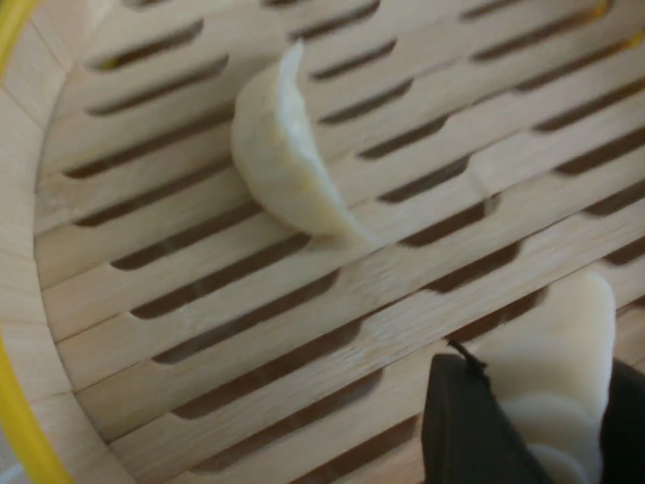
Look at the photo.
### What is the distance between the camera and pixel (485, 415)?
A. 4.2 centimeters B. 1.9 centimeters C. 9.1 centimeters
C

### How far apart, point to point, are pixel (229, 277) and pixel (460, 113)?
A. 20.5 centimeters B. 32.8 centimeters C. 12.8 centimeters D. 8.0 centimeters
D

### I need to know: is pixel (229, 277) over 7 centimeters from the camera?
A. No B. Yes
B

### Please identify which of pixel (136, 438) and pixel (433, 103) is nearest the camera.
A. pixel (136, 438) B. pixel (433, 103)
A

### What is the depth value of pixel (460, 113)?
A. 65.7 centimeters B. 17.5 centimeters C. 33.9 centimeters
B

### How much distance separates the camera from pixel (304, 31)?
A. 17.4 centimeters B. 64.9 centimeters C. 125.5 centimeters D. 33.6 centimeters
A

